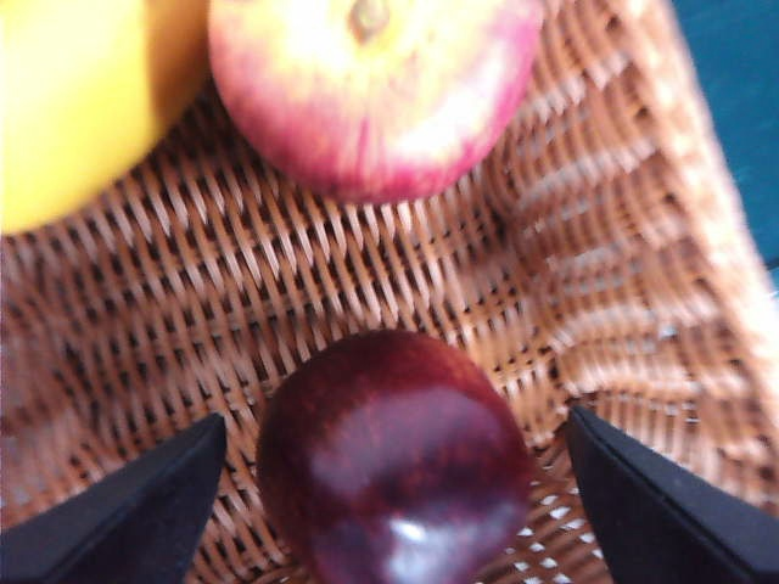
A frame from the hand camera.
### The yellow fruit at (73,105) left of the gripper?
Yes.

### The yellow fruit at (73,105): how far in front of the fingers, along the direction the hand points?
0.7 centimetres.

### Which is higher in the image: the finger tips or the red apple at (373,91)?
The red apple at (373,91).

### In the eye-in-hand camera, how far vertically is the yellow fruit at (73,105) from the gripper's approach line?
Up: 6.7 centimetres.

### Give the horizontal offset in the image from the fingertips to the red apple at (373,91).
Left: 0.6 centimetres.

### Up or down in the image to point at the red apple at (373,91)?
Up.

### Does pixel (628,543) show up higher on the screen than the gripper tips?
No.

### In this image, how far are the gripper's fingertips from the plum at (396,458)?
1.8 centimetres.

